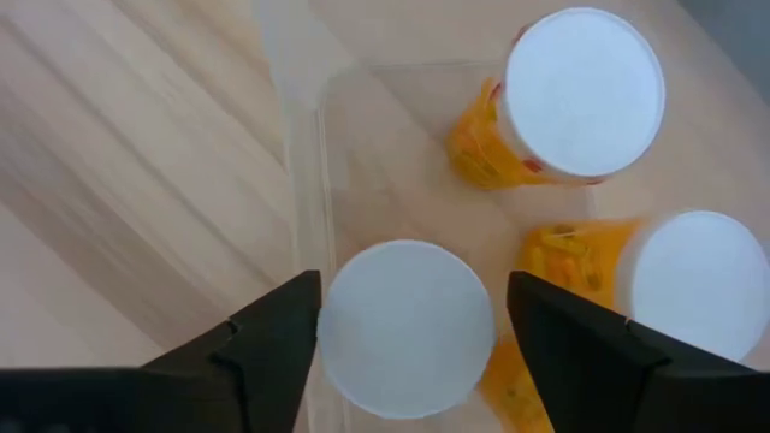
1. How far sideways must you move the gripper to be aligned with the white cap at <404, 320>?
5 millimetres left
